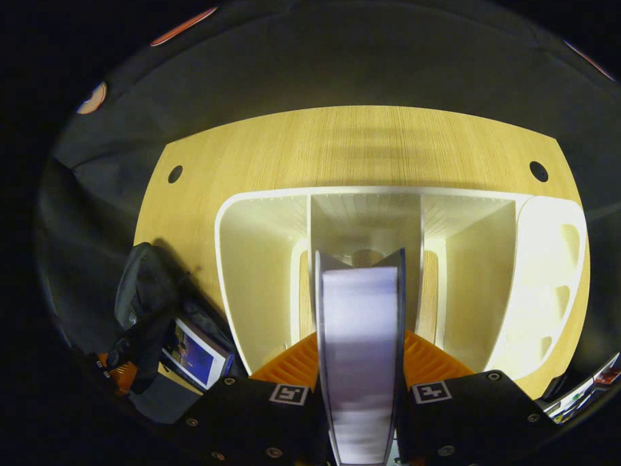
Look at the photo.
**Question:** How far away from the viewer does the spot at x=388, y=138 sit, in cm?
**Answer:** 34 centimetres

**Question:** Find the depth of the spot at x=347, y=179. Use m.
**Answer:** 0.34 metres

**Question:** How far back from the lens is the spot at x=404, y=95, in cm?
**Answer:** 30 centimetres

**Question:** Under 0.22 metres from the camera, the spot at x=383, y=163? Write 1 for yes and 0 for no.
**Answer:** 0

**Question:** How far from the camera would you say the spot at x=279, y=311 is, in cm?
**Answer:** 31 centimetres

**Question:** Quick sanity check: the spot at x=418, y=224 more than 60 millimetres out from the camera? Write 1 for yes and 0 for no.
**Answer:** 1

